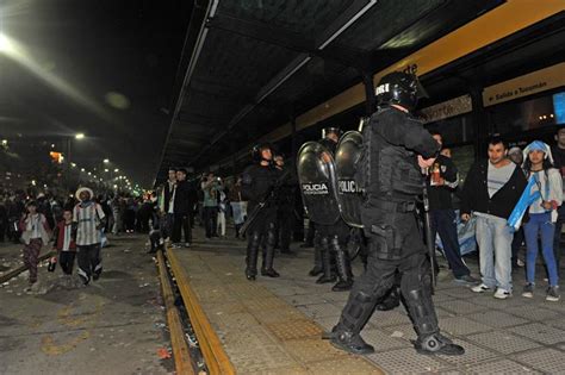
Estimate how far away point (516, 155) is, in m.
6.21
